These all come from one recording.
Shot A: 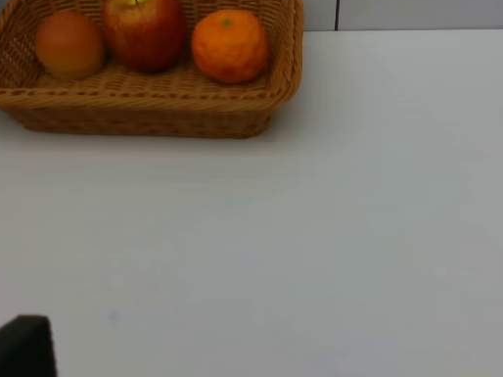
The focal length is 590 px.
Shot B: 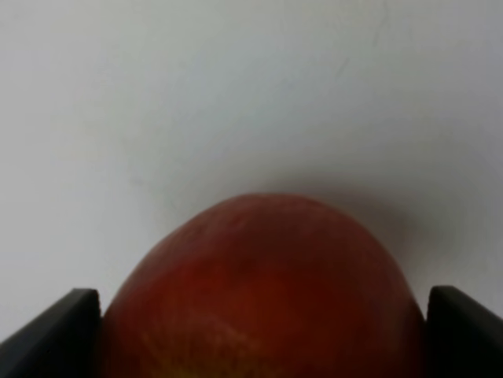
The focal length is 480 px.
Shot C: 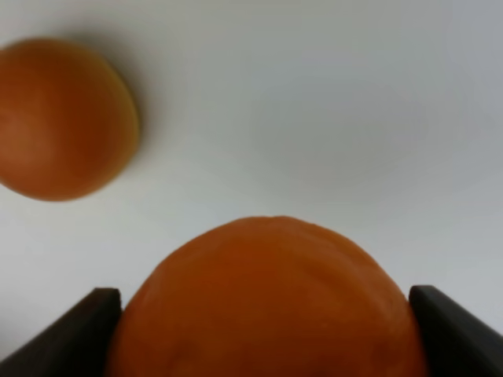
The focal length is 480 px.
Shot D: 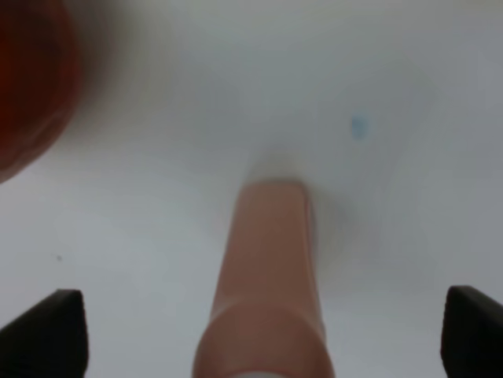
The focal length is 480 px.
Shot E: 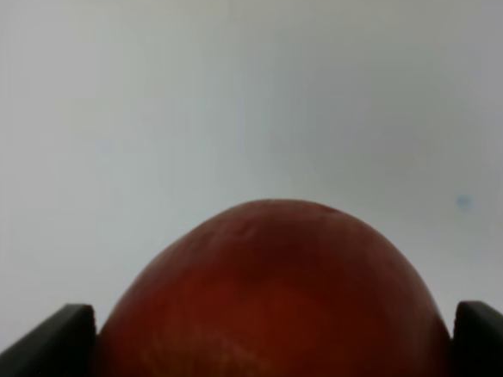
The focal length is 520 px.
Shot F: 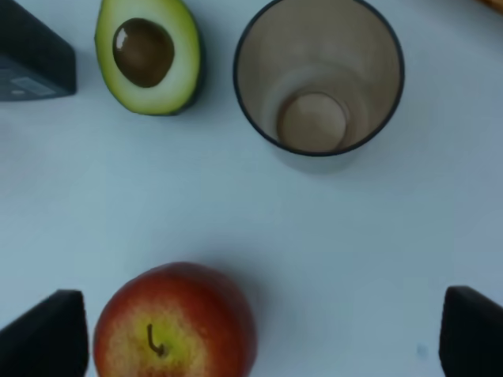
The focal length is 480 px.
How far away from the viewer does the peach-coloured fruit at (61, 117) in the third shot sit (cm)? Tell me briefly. 19.1 cm from the camera.
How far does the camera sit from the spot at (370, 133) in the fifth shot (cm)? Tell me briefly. 23.7 cm, roughly.
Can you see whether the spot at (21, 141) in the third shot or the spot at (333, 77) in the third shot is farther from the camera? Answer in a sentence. I think the spot at (333, 77) in the third shot.
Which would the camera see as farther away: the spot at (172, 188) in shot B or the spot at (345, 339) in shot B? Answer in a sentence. The spot at (172, 188) in shot B is the more distant one.
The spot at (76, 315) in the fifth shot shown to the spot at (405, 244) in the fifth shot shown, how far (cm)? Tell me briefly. Somewhere around 17.9 cm.
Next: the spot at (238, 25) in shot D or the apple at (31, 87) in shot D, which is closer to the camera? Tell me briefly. Closer: the apple at (31, 87) in shot D
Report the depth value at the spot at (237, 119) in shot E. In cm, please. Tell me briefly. Around 24.6 cm.
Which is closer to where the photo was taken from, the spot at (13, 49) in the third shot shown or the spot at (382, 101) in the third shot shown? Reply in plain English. The spot at (13, 49) in the third shot shown, I think.
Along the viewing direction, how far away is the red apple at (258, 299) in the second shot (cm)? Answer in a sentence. Its depth is about 8.6 cm.
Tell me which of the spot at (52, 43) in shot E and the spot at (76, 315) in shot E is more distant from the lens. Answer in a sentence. It's the spot at (52, 43) in shot E.
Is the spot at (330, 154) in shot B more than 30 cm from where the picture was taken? nope
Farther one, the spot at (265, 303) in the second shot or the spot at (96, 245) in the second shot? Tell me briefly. Probably the spot at (96, 245) in the second shot.
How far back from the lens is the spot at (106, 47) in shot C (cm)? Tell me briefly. 23.7 cm from the camera.
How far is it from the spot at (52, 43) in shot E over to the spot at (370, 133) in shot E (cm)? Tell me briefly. Straight line: 15.4 cm.
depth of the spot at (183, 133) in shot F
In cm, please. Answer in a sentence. The camera is 30.5 cm from the spot at (183, 133) in shot F.
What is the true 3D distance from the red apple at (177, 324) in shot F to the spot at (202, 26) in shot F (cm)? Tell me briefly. Roughly 18.8 cm in a straight line.
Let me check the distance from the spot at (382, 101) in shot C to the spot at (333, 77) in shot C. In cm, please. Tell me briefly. About 2.5 cm apart.
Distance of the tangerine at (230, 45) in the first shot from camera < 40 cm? nope
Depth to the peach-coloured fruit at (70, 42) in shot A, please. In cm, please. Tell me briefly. Roughly 58.8 cm.
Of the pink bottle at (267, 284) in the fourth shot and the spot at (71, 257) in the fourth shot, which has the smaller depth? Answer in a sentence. The pink bottle at (267, 284) in the fourth shot is nearer the lens.
